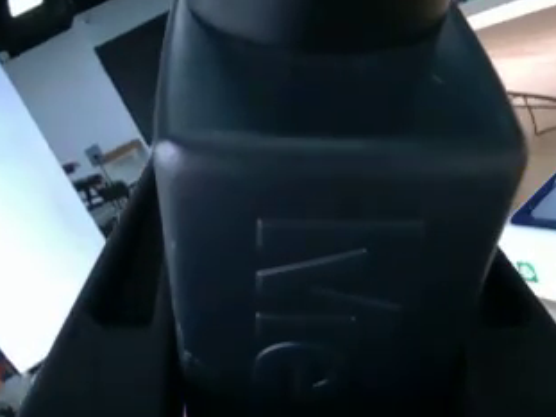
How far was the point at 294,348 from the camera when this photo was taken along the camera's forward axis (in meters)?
0.070

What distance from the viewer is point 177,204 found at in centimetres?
5.6

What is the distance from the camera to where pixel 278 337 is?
6.9 cm

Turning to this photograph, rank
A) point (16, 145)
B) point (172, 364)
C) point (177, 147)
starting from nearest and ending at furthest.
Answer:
point (177, 147), point (172, 364), point (16, 145)

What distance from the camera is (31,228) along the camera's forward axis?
3005 millimetres

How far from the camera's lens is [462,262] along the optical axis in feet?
0.202

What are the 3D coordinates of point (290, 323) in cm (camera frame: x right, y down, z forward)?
(0.1, 1.3, 6.7)

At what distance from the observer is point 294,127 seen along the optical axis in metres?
0.054

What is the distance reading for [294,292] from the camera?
0.064 metres

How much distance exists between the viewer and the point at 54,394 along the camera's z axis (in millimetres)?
69

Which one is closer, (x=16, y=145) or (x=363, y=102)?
(x=363, y=102)

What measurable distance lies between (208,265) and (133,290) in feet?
0.091

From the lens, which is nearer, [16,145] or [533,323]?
[533,323]

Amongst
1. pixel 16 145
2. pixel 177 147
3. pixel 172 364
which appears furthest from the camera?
pixel 16 145

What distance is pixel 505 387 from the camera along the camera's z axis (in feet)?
0.245

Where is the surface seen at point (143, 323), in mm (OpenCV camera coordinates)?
(-19, 16, 80)

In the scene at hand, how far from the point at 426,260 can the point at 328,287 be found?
11mm

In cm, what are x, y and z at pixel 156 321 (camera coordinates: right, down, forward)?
(-1.7, 1.5, 7.9)

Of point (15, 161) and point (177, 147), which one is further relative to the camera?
point (15, 161)

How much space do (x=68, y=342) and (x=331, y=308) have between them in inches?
1.39
